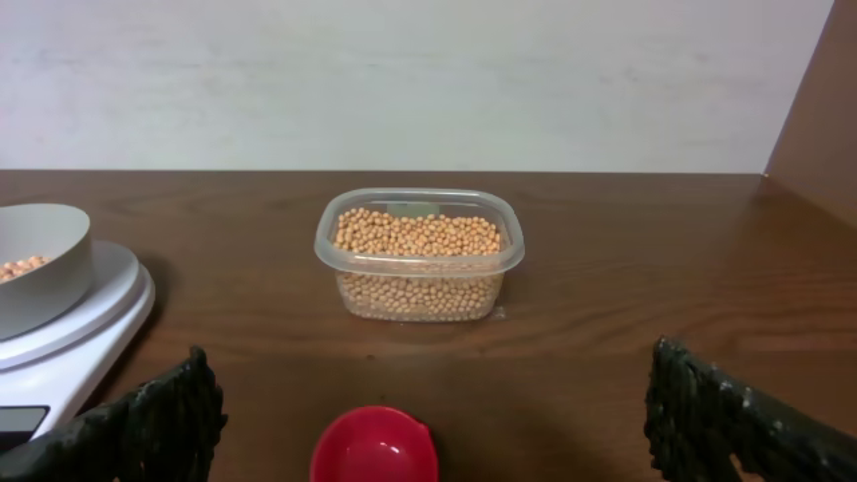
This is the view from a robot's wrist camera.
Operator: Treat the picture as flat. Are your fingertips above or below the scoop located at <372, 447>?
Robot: Above.
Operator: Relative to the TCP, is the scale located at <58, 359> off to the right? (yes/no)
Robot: No.
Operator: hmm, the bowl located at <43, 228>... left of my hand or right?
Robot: Left.
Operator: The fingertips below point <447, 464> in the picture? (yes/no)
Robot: No.
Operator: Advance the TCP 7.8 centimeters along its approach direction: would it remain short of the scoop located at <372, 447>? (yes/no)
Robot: Yes.
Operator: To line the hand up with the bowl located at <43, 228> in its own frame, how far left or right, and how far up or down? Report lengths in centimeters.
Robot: Left: 29 centimeters, down: 5 centimeters.
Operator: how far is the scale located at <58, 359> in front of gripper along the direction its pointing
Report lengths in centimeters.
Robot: Around 14 centimeters.
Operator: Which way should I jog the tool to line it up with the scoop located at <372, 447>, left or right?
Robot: Left.
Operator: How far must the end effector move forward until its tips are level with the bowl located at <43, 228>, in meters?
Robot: Around 0.22 meters.
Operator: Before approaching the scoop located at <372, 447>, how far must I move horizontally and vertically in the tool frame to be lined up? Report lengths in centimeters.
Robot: Left: 3 centimeters, down: 13 centimeters.
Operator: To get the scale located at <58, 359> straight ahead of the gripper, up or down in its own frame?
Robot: Down.
